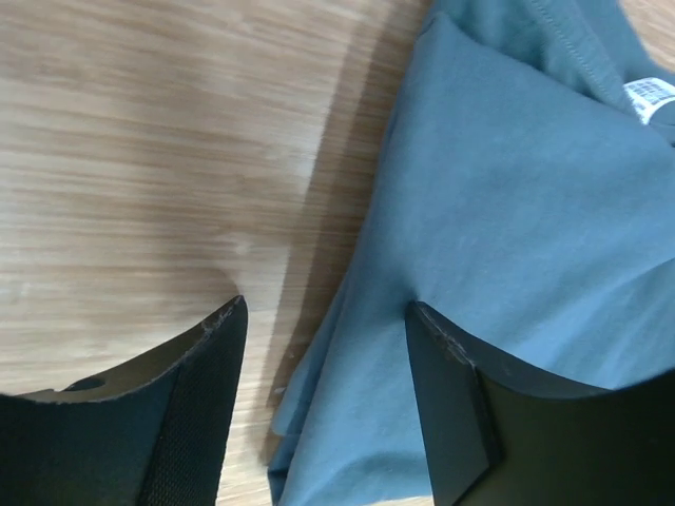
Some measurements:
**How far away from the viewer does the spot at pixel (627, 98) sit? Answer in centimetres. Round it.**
16cm

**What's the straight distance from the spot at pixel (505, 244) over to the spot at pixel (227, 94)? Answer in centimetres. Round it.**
11cm

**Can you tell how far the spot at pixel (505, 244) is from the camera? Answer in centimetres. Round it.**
15cm

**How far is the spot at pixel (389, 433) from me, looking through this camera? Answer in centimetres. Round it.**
18cm

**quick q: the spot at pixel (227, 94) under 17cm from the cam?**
yes

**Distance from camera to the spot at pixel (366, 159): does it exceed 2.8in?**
yes

